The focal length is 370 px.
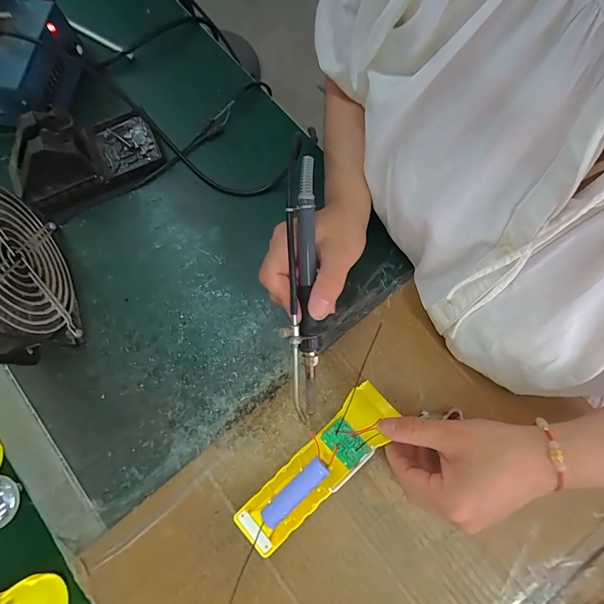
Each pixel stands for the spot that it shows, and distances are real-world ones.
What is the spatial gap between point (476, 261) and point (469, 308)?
3.6 centimetres

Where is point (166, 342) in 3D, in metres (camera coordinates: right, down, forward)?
(-0.133, 0.040, 0.359)

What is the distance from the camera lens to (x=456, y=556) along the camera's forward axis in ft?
1.00

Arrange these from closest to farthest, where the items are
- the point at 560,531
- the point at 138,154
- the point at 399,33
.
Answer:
the point at 399,33
the point at 560,531
the point at 138,154

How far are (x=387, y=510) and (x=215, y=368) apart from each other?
19.9cm

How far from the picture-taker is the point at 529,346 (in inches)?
10.01

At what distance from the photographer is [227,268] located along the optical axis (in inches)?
14.86

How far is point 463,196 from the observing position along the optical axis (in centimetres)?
23.9

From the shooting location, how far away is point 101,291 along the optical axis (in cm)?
36.7

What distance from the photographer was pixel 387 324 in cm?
35.2

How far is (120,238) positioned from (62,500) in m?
0.25

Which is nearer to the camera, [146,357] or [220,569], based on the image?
[220,569]

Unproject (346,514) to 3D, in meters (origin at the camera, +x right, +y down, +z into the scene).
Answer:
(0.039, 0.184, 0.316)

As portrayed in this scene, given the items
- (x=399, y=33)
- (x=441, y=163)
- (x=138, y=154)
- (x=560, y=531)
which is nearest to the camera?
(x=399, y=33)

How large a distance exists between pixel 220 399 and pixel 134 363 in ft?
0.30

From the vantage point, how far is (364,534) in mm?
313

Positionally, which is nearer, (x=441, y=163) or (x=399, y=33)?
(x=399, y=33)

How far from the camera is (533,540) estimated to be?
302 millimetres

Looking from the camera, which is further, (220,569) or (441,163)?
(220,569)

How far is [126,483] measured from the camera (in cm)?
32.8

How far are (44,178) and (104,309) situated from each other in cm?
13.3

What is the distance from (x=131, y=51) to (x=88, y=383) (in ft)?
1.13

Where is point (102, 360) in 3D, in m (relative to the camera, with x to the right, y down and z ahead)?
(-0.191, 0.056, 0.352)
